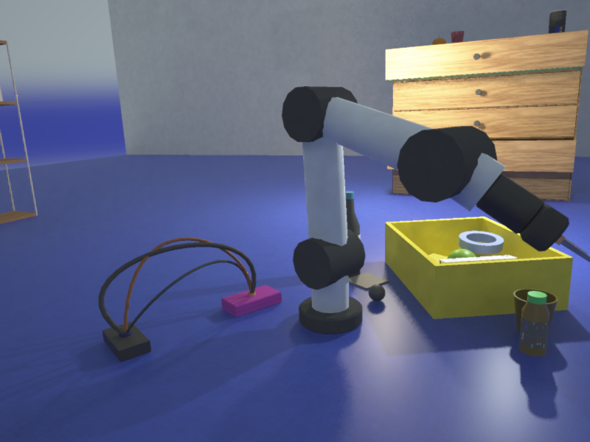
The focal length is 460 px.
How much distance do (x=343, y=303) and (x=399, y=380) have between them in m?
0.23

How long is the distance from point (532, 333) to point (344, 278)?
0.36m

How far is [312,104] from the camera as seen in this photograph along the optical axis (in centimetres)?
84.5

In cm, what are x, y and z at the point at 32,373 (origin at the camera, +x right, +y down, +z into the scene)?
(-47.7, 27.7, 83.4)

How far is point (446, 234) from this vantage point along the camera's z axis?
53.39 inches

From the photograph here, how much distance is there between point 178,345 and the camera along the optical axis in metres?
0.92

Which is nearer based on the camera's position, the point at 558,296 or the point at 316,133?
the point at 316,133

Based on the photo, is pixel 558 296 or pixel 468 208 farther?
pixel 558 296

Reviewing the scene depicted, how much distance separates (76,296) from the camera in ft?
3.91

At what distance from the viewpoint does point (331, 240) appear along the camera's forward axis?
918 millimetres

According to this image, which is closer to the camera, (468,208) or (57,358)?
(468,208)

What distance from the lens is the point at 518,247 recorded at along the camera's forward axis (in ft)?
3.82

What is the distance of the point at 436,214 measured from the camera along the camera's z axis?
195.7cm

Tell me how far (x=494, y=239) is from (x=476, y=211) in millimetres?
806

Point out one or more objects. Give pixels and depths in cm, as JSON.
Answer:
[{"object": "bottle", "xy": [535, 325], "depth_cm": 81.1}, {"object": "ball", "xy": [377, 292], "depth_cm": 106.7}]

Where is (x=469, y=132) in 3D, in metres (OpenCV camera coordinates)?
(0.256, -0.130, 0.672)

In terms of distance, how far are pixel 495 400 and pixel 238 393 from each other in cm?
40.3

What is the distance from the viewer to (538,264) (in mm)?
973
